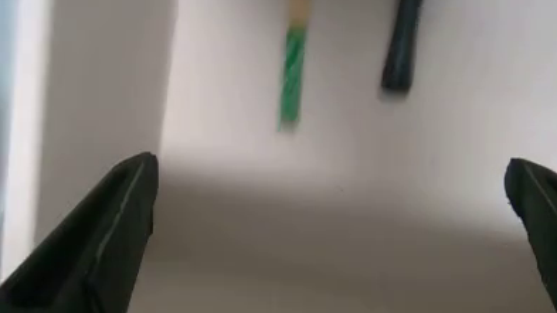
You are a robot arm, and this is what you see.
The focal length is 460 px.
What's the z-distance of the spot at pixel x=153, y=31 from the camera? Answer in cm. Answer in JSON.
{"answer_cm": 33.8}

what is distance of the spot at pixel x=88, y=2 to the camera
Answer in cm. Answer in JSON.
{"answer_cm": 26.8}

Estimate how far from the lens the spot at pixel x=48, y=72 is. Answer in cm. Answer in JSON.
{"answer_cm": 24.8}

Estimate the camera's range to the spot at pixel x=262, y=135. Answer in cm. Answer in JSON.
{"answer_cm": 36.4}

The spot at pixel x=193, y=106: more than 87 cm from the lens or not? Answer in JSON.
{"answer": false}

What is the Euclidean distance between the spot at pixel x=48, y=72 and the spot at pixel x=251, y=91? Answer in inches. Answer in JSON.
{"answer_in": 6.0}

